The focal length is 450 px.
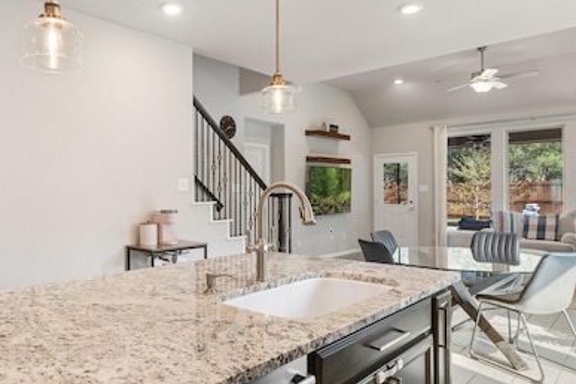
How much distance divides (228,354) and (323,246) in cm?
715

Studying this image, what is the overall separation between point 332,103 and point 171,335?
24.9ft

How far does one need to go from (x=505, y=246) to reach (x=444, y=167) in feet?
14.6

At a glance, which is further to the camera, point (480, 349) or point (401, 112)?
point (401, 112)

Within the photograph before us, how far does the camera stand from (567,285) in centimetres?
337

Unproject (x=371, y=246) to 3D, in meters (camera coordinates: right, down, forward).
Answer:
(0.65, 0.44, 3.81)

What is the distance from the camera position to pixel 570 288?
3.41 meters

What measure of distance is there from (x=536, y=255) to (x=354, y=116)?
16.6ft

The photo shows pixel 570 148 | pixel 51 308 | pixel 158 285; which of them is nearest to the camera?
pixel 51 308

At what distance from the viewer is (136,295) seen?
1.51m

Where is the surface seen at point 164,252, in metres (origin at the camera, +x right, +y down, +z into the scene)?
(-1.01, 0.49, 3.53)

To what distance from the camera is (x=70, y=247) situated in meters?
3.30

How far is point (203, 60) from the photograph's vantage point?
5844 millimetres

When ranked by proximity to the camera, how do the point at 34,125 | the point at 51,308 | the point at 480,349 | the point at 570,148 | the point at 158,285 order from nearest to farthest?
the point at 51,308 < the point at 158,285 < the point at 34,125 < the point at 480,349 < the point at 570,148

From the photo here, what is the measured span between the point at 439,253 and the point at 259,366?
369cm

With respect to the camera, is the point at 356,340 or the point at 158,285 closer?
the point at 356,340

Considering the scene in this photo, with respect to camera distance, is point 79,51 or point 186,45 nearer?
point 79,51

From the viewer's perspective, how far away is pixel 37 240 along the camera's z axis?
10.1 ft

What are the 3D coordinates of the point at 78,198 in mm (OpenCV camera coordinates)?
(-1671, 53, 3353)

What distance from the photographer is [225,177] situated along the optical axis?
5.39m

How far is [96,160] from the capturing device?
11.4 ft

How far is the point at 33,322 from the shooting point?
1176mm

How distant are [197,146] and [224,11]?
1.90 metres
